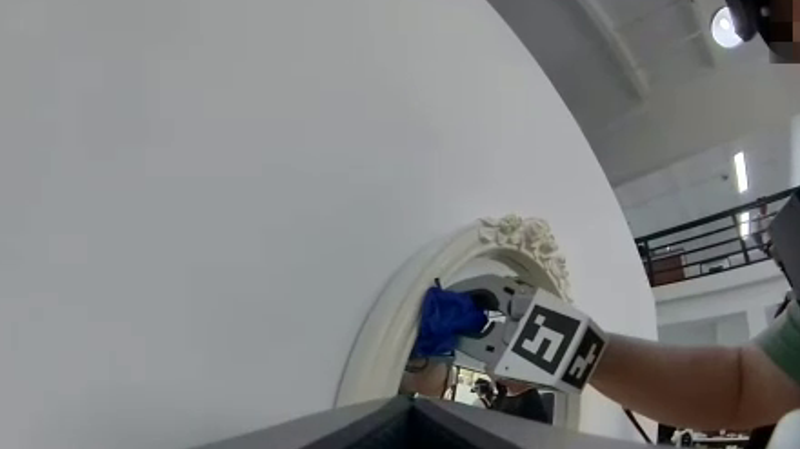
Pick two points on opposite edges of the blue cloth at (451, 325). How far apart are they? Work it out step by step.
Physical size ≈ 7.8 cm
Opposite edges: (445, 355), (458, 292)
Size in pixels = √((458 − 445)² + (355 − 292)²) = 64 px
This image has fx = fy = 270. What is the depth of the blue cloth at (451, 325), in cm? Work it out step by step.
Distance = focal length × physical size ÷ size in pixels = 270 × 7.8 ÷ 64 = 32.9 cm
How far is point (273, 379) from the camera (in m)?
0.25
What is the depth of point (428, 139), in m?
0.47
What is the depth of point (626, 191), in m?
3.87
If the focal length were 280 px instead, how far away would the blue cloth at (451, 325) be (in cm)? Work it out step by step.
Distance = focal length × physical size ÷ size in pixels = 280 × 7.8 ÷ 64 = 34.1 cm
